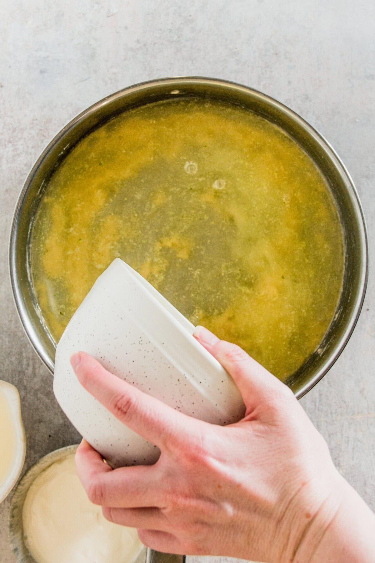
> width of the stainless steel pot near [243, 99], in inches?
9.7 in.
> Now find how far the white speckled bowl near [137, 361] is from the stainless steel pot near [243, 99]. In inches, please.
8.8 in.
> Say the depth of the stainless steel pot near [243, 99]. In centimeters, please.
42.3 cm.
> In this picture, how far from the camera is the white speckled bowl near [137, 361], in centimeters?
30.6 cm.
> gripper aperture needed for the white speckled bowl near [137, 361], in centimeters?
10.0 cm.
